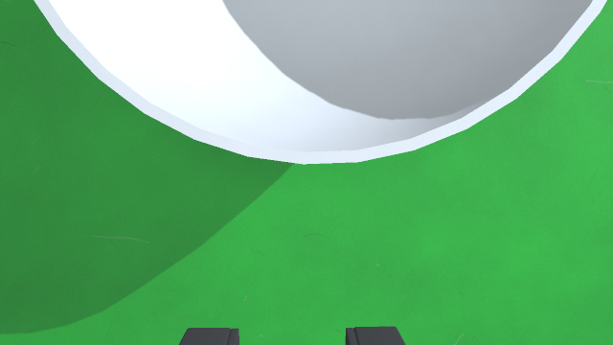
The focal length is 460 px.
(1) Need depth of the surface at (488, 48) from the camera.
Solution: approx. 14 cm
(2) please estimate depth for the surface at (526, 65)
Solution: approx. 12 cm
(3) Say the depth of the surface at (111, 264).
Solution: approx. 18 cm
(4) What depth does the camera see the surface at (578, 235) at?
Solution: approx. 17 cm
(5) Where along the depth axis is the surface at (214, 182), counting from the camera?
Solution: approx. 17 cm
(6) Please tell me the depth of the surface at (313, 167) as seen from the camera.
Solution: approx. 17 cm
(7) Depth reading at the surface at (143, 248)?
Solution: approx. 18 cm
